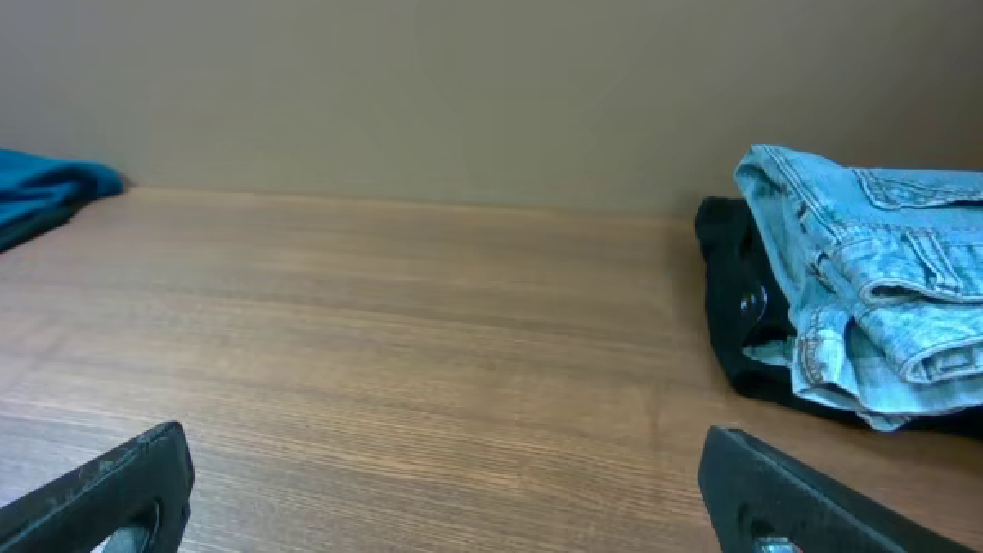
Question: do i go right to grab the denim at (872, 231)?
Answer: Yep

Question: How far forward along the gripper's axis does the denim at (872, 231) sit relative to the gripper's fingertips? Answer in cm.
Answer: ~22.3 centimeters

